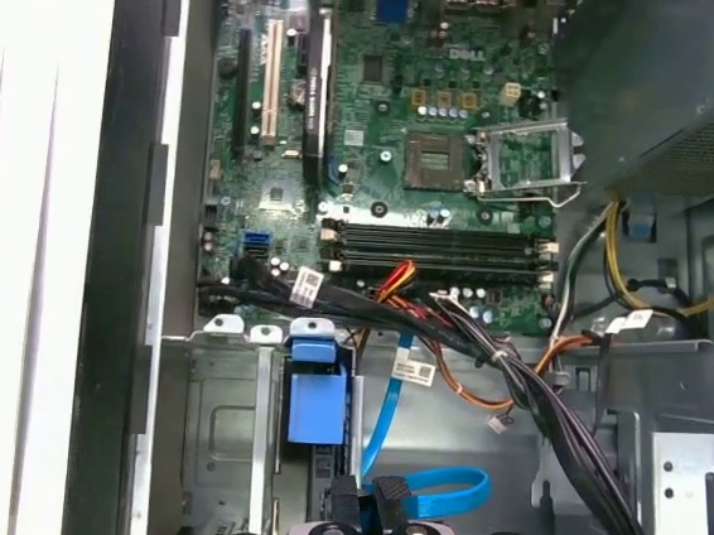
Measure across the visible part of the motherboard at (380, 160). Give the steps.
Actual span ≈ 24.1 cm
Edges: (209, 154), (557, 167)
Apparent span = √((557 - 209)² + (167 - 154)²) = 348 px
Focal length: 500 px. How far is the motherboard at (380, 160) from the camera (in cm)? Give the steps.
Depth = focal length × actual span / apparent span = 500 × 24.1 / 348 = 34.6 cm
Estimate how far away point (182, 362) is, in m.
0.315
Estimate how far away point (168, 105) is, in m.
0.191
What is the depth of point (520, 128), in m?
0.347
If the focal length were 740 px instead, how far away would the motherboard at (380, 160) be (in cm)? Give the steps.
Depth = focal length × actual span / apparent span = 740 × 24.1 / 348 = 51.2 cm
